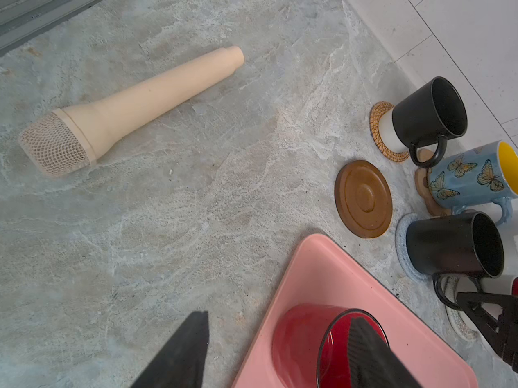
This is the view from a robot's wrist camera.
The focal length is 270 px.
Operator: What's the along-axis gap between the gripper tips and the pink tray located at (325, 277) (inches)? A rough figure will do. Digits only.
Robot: 8
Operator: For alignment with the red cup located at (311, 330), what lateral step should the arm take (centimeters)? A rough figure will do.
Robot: right by 3
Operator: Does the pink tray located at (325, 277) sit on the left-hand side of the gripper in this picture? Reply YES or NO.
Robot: NO
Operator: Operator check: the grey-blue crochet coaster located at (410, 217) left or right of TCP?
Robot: right
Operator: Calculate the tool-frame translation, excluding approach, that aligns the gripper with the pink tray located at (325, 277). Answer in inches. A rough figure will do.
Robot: right by 2, down by 7
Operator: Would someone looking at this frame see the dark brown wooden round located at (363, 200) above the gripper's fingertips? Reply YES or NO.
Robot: YES
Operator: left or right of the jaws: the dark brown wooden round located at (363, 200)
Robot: right
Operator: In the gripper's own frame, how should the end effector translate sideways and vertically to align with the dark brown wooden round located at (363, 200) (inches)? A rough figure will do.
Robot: right by 5, down by 6
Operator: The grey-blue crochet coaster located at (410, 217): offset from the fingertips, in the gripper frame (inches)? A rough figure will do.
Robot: right by 9, down by 8, forward by 12
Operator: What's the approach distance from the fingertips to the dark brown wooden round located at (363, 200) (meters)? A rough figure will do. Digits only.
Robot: 0.29
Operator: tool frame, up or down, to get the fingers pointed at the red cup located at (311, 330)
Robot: down
